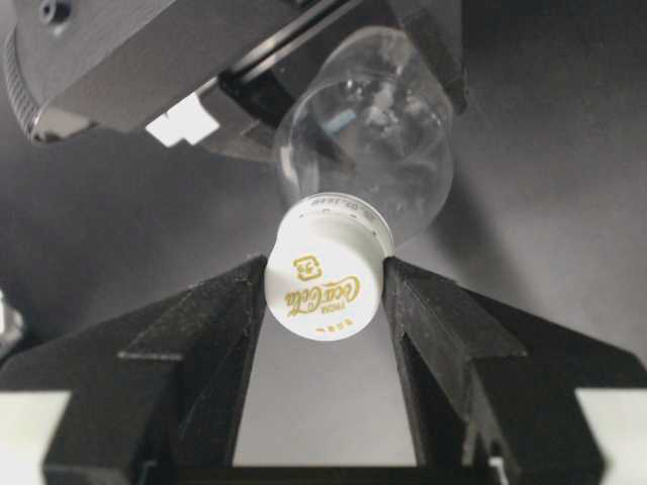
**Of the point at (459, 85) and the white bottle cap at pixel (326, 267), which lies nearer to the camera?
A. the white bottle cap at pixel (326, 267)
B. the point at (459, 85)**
A. the white bottle cap at pixel (326, 267)

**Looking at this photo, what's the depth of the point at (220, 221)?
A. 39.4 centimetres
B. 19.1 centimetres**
A. 39.4 centimetres

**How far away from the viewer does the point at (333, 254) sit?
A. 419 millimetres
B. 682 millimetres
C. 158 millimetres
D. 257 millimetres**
C. 158 millimetres

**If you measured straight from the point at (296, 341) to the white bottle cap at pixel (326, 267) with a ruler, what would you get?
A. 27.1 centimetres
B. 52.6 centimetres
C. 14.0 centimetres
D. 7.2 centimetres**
A. 27.1 centimetres

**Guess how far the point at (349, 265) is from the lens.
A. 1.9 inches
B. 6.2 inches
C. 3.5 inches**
B. 6.2 inches

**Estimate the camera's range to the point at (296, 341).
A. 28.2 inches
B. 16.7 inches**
B. 16.7 inches

